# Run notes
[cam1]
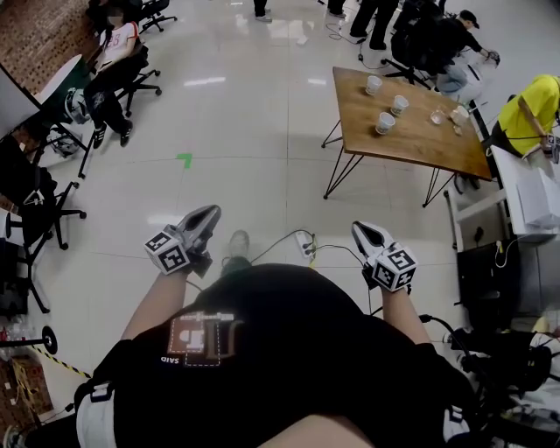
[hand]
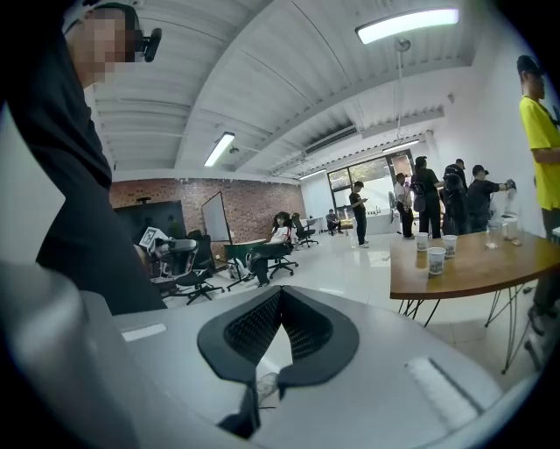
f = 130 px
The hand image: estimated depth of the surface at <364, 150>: 4.17 m.
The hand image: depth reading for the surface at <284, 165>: 4.32 m.
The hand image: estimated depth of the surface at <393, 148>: 3.04 m.
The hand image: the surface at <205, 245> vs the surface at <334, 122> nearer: The surface at <205, 245>.
